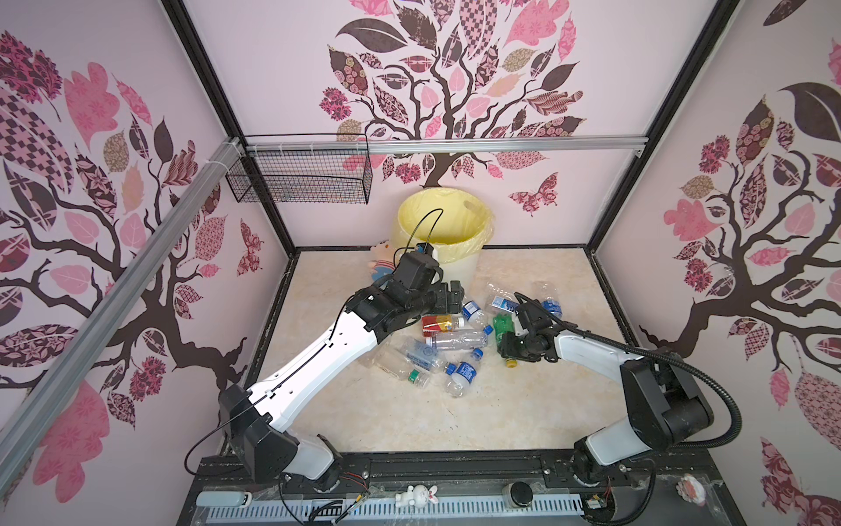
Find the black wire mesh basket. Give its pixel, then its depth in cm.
(334, 175), 81.0 cm
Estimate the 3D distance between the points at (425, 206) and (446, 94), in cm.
31.6
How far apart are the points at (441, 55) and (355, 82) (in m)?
0.229
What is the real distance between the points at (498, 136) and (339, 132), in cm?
47.2
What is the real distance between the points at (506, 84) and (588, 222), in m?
0.670
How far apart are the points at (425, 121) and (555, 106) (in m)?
0.367
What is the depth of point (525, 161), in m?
1.022
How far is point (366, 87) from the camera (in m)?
0.838
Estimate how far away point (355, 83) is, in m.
0.827
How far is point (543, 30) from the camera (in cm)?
74.8
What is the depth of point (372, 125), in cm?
91.6
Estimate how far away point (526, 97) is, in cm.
86.5
